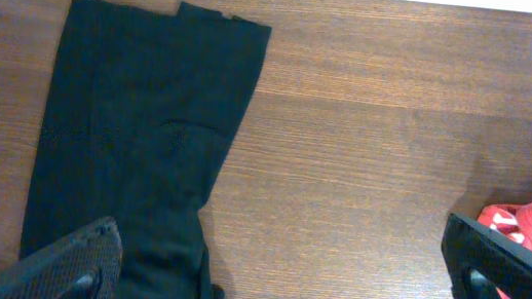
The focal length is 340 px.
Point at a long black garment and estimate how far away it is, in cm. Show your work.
Pixel: (156, 72)
Edges: (42, 126), (220, 165)
Span in pixels = √((220 − 42)² + (165 − 126)²) = 182 px
Physical span ≈ 22.5 cm
Depth = focal length × physical span / span in pixels = 340 × 22.5 / 182 = 42.0 cm
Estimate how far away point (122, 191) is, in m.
0.39
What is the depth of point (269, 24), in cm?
44.1
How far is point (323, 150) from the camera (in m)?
0.41
